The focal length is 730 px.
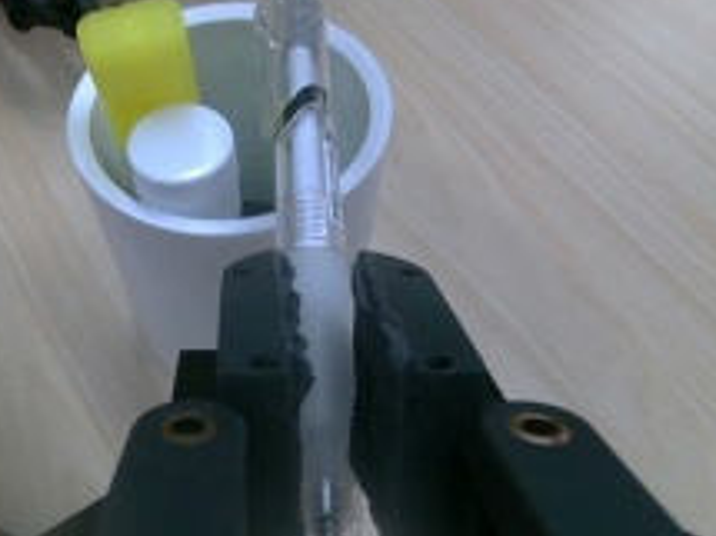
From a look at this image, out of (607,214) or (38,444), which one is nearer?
(38,444)

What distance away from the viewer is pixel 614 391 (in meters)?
0.256

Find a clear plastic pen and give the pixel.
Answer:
[308, 188]

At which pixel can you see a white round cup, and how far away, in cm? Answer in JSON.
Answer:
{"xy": [174, 271], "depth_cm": 18.1}

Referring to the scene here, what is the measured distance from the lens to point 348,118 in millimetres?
207

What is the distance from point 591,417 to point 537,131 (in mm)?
130

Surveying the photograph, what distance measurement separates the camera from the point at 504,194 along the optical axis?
30.2cm

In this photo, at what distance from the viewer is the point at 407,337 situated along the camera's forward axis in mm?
80

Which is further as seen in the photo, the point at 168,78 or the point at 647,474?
the point at 647,474

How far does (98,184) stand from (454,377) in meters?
0.124

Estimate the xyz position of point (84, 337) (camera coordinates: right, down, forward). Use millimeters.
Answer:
(-99, 25, 251)

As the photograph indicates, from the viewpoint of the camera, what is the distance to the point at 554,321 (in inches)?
10.63

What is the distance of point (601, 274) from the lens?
0.927 ft

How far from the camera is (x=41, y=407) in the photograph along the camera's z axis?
0.235 meters

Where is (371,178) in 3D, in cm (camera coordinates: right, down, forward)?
(0.3, -2.2, 18.2)

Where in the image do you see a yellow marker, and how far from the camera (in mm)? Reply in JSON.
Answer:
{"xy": [141, 58], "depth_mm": 157}

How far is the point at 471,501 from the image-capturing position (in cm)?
7.7

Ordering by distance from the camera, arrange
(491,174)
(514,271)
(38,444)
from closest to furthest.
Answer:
(38,444)
(514,271)
(491,174)

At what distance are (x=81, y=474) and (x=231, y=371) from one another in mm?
178

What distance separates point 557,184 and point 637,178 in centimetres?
3.2
